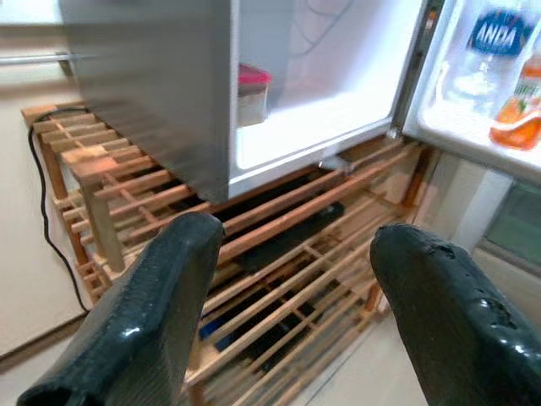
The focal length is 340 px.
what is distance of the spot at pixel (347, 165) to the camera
528 millimeters from the camera.
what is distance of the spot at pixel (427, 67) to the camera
504 millimeters from the camera.
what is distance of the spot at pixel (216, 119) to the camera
344 millimeters from the camera.
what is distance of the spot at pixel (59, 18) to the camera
507 millimeters from the camera.
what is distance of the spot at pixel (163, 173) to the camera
432 millimeters from the camera.
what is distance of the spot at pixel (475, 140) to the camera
496 millimeters from the camera.
